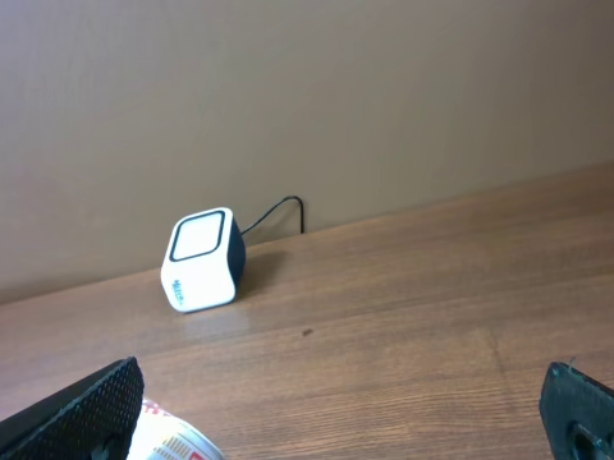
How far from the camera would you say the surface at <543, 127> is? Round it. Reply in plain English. 55 cm, roughly.
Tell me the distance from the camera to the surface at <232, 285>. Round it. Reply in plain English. The surface at <232, 285> sits about 52 cm away.
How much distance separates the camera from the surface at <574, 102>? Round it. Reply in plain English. It's about 53 cm away.
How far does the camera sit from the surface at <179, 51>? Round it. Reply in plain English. I'd say 57 cm.
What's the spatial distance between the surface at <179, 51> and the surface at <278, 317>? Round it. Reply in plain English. Approximately 38 cm.
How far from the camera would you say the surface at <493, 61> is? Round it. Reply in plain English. 52 cm from the camera.
